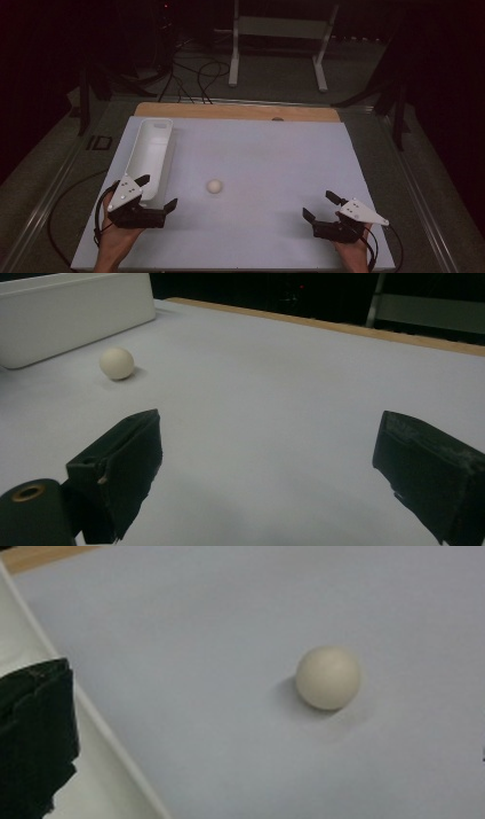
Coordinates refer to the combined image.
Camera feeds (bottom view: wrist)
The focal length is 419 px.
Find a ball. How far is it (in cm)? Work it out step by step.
Location: (327, 679)
Opposite edges: (293, 679), (360, 679)
Size in pixels = 360 − 293 = 67 px
True size ≈ 4.1 cm
Depth = focal length × true size / size in pixels = 419 × 4.1 / 67 = 25.6 cm
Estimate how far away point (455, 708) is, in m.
0.27
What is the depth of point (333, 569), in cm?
39.6
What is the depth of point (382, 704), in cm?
27.4
